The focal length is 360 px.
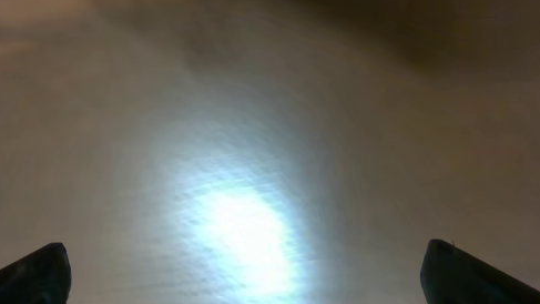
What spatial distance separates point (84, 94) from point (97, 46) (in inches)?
0.93

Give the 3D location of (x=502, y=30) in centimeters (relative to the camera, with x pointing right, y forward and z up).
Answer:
(9.1, 14.6, 4.8)

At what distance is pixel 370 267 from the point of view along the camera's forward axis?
18.7cm

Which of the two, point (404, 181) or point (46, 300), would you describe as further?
point (404, 181)

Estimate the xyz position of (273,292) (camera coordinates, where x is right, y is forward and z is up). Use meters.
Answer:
(0.001, 0.194, -0.074)

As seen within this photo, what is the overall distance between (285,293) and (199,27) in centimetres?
14.1

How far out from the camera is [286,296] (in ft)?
0.64

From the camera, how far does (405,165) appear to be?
0.549 feet

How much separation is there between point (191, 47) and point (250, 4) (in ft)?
0.10

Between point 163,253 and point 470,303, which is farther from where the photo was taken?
point 163,253

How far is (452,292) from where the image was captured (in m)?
0.09

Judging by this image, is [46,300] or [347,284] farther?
[347,284]

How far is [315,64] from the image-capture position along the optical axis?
0.498ft

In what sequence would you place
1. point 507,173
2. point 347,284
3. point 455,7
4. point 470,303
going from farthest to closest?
point 347,284
point 507,173
point 455,7
point 470,303

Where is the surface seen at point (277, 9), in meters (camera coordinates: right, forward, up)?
(0.003, 0.144, 0.058)

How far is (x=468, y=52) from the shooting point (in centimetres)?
15.0

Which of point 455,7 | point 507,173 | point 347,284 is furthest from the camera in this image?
point 347,284

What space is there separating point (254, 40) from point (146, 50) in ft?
0.15

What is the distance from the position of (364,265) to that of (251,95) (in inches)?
4.06

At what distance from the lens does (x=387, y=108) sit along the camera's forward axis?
15.8 cm

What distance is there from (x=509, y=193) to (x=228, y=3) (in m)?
0.15

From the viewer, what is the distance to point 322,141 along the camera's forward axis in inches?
6.45

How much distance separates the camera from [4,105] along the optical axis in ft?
0.53
